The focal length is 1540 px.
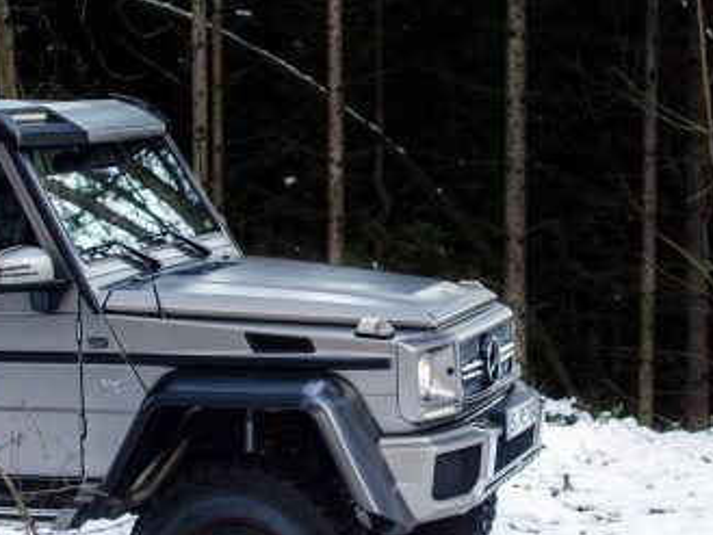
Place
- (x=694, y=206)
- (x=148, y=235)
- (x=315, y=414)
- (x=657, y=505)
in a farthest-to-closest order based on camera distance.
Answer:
(x=694, y=206) → (x=657, y=505) → (x=148, y=235) → (x=315, y=414)

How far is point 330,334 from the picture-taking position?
5.95 metres

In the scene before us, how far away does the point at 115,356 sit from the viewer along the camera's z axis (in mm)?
6127

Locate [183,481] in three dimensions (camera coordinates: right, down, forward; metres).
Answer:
(-0.68, 0.84, 6.06)

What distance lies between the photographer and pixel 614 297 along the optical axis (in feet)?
78.3

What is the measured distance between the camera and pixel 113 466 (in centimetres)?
600

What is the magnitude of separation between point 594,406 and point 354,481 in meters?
6.72

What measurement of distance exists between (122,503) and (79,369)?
556 mm

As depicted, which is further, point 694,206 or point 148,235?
point 694,206

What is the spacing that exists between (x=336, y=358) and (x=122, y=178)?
163 centimetres

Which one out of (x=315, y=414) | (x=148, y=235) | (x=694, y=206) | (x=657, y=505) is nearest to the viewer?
(x=315, y=414)

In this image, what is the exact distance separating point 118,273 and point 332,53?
1175 cm

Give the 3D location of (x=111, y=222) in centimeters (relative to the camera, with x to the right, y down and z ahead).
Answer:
(-106, -20, 676)

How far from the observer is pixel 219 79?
19881 millimetres

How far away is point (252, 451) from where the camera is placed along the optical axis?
19.8 ft

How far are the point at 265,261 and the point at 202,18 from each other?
10.6 m

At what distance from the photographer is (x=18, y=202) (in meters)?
6.42

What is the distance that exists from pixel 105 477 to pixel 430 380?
133 cm

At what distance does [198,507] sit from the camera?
5949 millimetres

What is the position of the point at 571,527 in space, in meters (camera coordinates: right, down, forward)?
(1.16, 1.41, 8.28)

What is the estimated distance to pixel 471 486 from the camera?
6060 millimetres

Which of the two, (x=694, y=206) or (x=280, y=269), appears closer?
(x=280, y=269)

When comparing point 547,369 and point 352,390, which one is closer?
point 352,390
